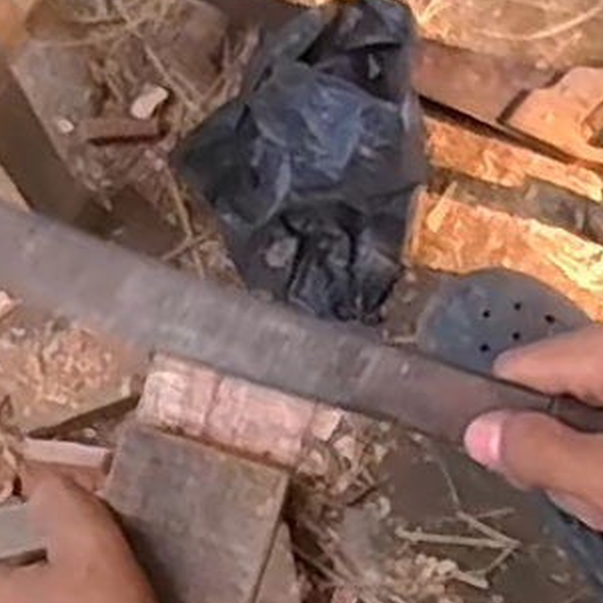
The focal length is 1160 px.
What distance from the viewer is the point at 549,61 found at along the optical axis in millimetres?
919

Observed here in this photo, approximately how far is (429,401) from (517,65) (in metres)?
0.564

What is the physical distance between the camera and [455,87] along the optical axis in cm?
88.4

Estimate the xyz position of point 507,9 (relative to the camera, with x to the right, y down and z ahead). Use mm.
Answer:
(162, -227, 928)

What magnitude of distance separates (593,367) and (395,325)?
47.4 cm

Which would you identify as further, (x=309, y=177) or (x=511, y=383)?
(x=309, y=177)

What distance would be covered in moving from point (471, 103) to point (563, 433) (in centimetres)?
54.6

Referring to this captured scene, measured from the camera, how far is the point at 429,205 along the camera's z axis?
0.872 meters

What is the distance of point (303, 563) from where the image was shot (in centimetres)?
77.3

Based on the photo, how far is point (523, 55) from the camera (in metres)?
0.908

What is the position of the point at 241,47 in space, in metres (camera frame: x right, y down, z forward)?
(-0.046, -0.195, 0.916)

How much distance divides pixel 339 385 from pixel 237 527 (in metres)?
0.061

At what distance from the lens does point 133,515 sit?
0.398 meters

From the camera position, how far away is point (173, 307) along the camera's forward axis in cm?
39.3

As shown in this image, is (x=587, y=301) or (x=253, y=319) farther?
(x=587, y=301)

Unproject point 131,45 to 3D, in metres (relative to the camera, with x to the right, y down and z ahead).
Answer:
(-0.132, -0.197, 0.924)

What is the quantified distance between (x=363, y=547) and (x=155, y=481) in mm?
408

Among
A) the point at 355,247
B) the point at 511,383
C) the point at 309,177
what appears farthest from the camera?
the point at 355,247

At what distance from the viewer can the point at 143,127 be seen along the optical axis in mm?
892

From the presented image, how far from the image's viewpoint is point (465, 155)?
0.887 meters

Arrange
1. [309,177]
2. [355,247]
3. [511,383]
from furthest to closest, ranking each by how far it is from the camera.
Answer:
[355,247]
[309,177]
[511,383]

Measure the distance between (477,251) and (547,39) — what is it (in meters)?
0.188

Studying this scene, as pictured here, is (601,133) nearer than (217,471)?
No
